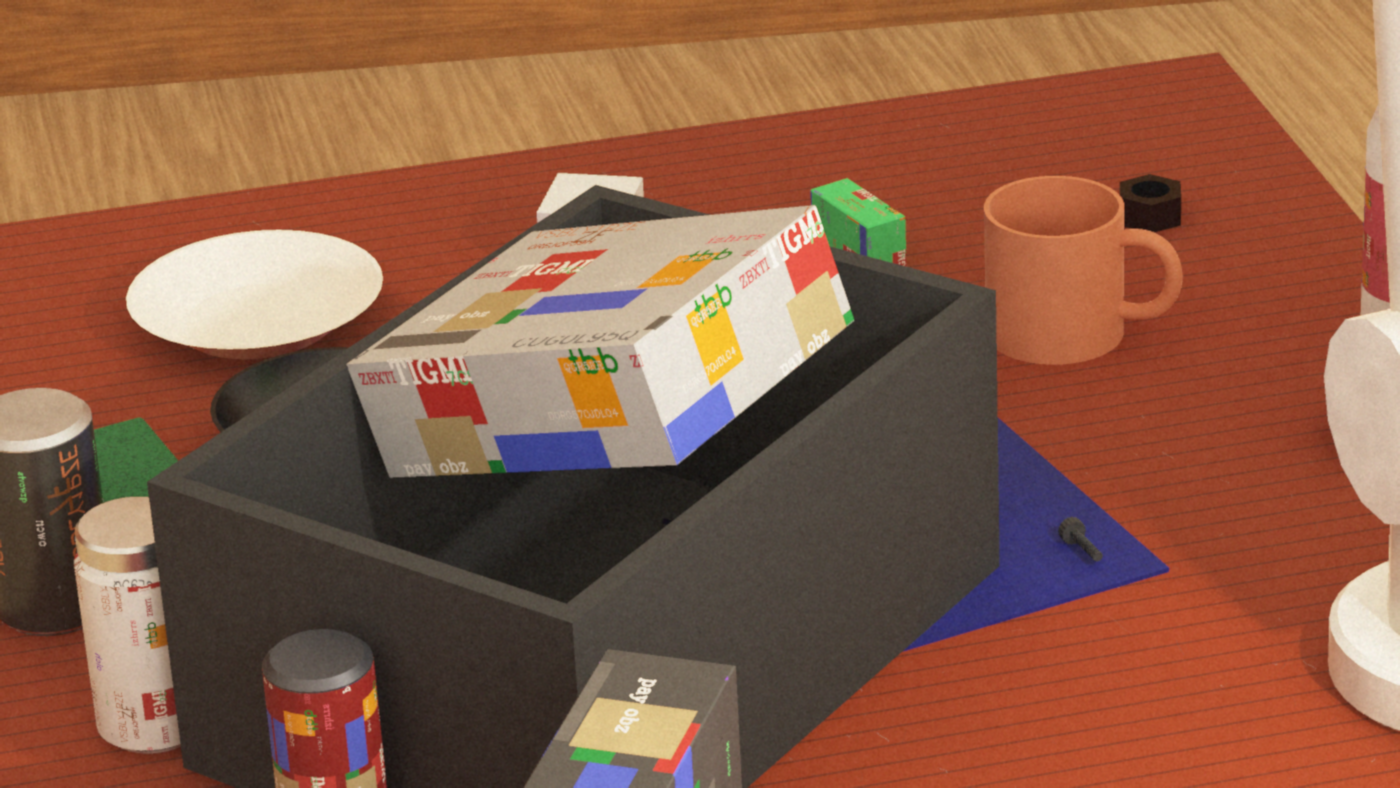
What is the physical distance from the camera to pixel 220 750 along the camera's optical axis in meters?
2.108

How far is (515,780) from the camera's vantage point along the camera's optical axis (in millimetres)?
1987

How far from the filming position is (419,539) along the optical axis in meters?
2.238

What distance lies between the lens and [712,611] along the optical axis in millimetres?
2021

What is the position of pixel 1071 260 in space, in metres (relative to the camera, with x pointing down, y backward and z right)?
(-0.078, -2.438, 0.218)

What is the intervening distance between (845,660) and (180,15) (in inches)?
105.70

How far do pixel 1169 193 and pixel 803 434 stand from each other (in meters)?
0.625

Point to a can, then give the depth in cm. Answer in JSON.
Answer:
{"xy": [44, 507], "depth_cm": 221.3}

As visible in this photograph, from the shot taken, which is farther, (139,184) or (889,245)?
(139,184)

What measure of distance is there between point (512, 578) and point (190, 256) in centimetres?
43.6

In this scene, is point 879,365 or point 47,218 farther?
point 47,218

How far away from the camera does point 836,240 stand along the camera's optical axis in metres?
2.598

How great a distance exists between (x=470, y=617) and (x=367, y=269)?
65.3cm

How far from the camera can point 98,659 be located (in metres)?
2.125

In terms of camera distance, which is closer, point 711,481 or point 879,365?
point 879,365

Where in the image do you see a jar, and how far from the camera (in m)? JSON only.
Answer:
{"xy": [125, 627], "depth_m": 2.106}

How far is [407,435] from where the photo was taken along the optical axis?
7.033ft

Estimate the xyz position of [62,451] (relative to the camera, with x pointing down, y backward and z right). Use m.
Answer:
(0.031, -2.203, -0.338)

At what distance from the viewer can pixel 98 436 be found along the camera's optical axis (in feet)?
7.800
